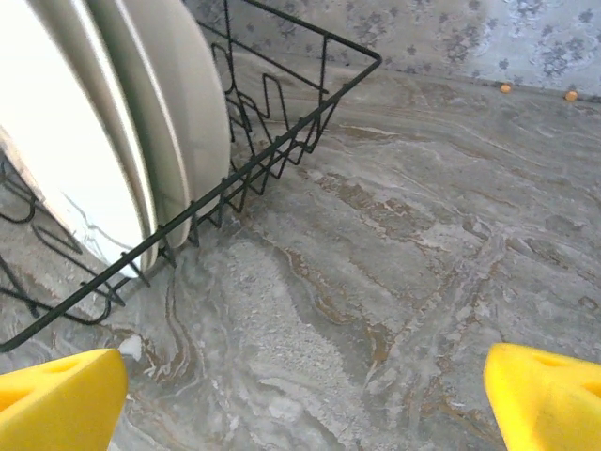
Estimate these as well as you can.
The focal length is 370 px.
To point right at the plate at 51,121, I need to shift fourteen centimetres to the left and four centimetres up.
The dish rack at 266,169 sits thirty-one centimetres from the gripper's fingertips.
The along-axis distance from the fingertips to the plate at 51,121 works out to fourteen centimetres.
